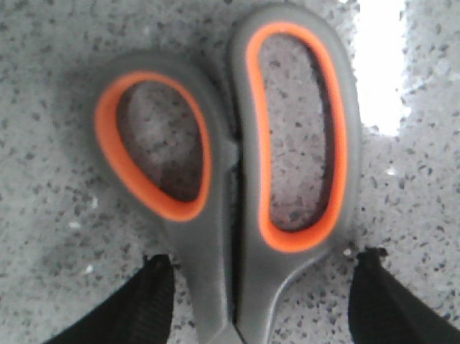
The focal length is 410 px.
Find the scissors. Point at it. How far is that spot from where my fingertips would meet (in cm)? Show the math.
Where the fingertips would meet: pixel (262, 286), depth ≈ 11.6 cm
Scissors: pixel (234, 294), depth ≈ 13.1 cm
Ahead = object depth - fingertip depth = 13.1 - 11.6 = 1.5 cm
Right of the fingertips ≈ -0.9 cm
Down from the fingertips ≈ 0.7 cm
Distance = √(ahead² + right² + down²) = √(1.5² + (-0.9)² + 0.7²) = 1.9 cm
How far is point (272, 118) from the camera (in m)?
0.124
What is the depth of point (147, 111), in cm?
12.5
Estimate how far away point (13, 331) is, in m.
0.147
